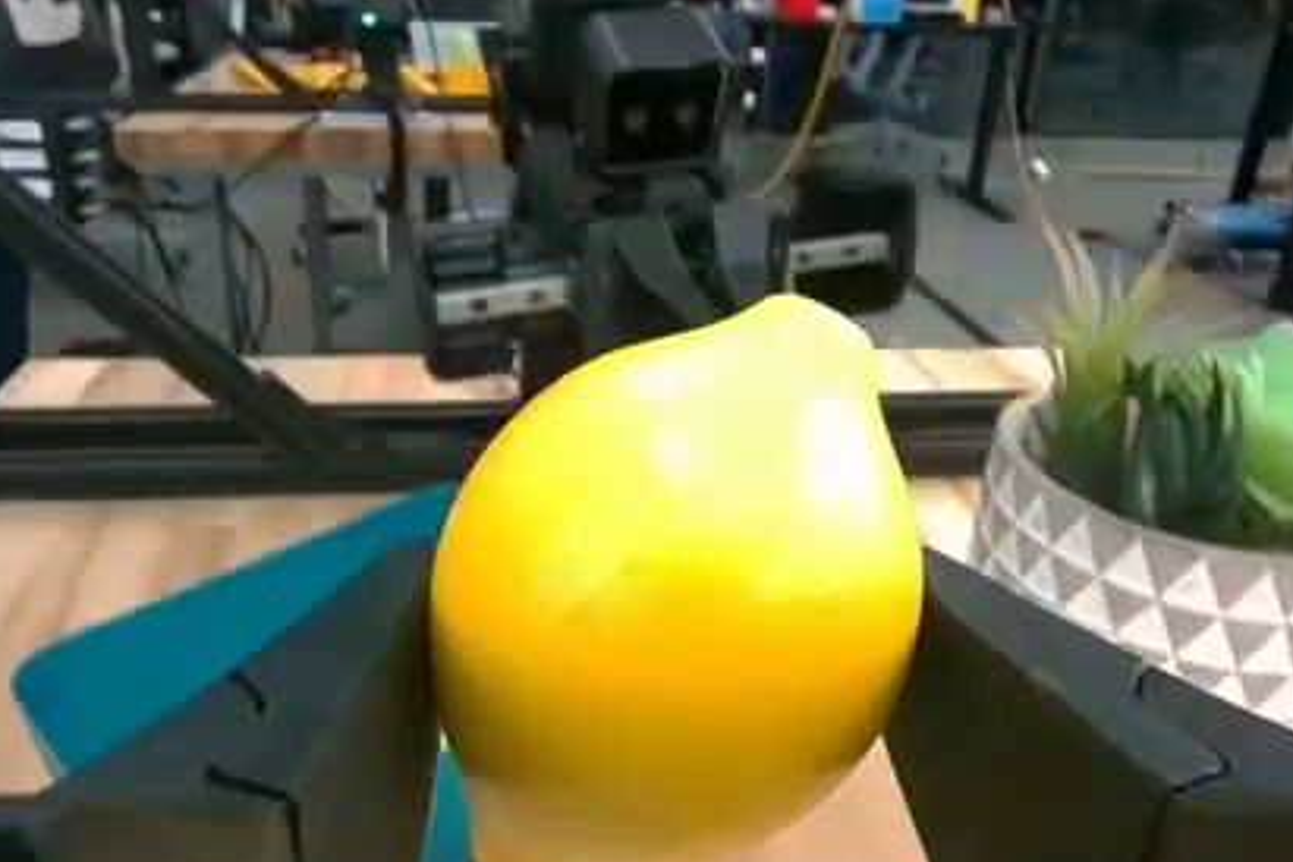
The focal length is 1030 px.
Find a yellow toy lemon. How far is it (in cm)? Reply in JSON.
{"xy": [684, 552], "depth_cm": 8.0}
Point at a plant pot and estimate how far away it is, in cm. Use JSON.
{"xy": [1256, 621], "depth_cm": 29.3}
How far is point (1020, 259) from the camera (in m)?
3.618
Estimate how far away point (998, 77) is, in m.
4.267
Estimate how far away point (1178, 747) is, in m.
0.065
